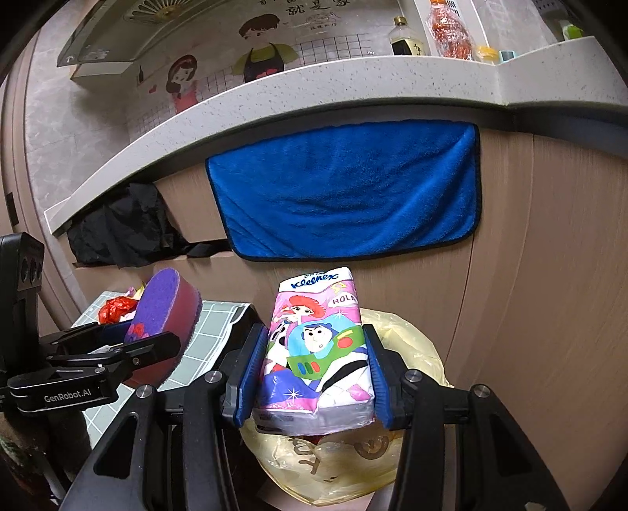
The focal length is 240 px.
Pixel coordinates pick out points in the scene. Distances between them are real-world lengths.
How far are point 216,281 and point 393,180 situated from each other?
33.7 cm

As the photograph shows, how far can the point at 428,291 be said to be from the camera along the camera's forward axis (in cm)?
33.0

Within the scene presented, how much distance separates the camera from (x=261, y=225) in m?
0.322

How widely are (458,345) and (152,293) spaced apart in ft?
1.531

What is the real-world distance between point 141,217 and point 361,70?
1.423ft

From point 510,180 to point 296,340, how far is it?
0.310 m

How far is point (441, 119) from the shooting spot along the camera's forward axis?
0.210m

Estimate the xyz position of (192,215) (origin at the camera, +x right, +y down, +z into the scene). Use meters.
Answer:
(-0.197, -0.083, 0.356)

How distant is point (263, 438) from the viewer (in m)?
0.191

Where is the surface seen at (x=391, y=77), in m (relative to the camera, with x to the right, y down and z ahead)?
(0.083, -0.198, 0.186)

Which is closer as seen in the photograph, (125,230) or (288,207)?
(288,207)

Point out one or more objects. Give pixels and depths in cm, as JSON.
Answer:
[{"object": "Kleenex tissue pack", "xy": [318, 346], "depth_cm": 10.3}]

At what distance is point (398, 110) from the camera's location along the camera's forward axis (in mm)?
225

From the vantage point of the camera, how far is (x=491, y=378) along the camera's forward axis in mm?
271

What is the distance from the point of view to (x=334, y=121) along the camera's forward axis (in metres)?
0.251

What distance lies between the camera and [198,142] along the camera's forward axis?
276 millimetres

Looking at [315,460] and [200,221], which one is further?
[200,221]

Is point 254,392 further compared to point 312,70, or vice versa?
point 312,70
